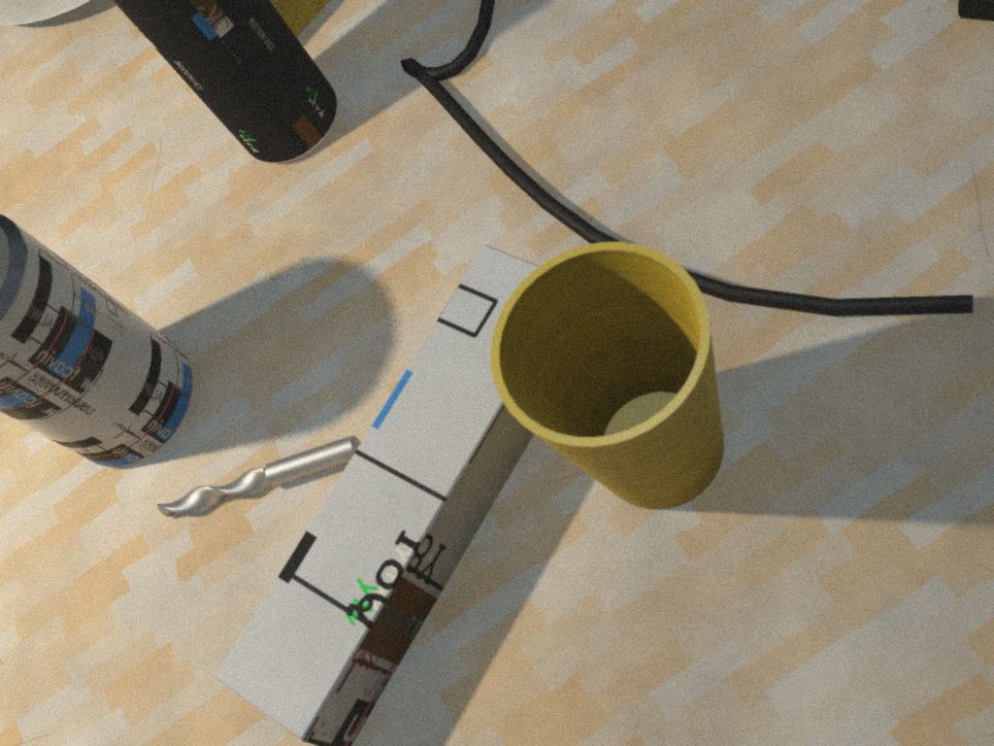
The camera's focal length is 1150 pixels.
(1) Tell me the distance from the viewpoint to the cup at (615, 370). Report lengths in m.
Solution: ~0.44 meters
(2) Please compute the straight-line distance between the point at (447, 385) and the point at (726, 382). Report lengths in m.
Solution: ~0.11 meters
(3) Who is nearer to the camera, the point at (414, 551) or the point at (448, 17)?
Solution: The point at (414, 551)
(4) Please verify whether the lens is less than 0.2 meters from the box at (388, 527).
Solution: No
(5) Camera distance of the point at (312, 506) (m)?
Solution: ~0.49 meters
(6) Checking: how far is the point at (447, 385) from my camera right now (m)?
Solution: ~0.44 meters
